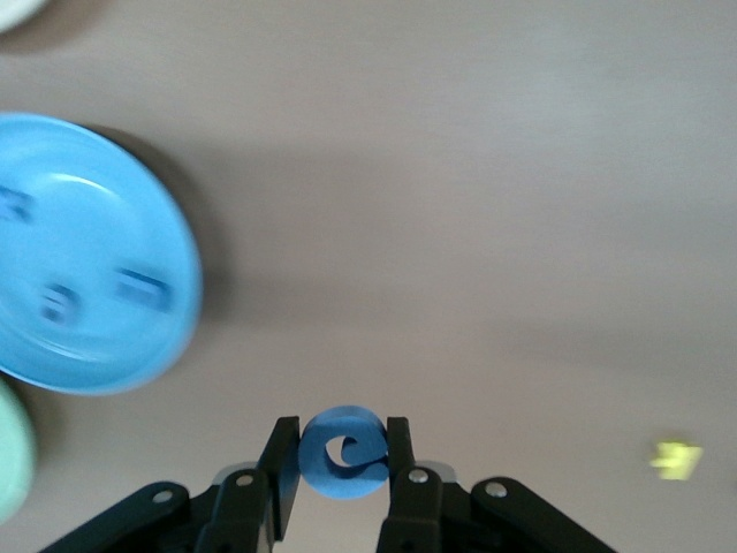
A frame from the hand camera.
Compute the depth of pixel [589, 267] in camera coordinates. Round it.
approximately 32cm
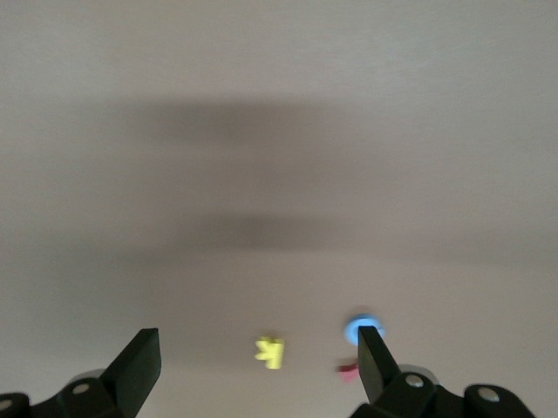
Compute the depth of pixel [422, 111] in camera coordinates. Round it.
approximately 26cm
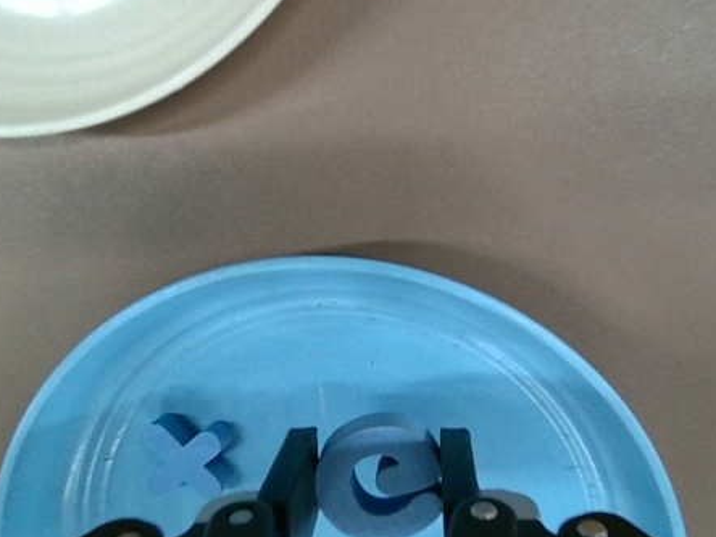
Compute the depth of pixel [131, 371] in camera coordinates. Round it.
approximately 19cm
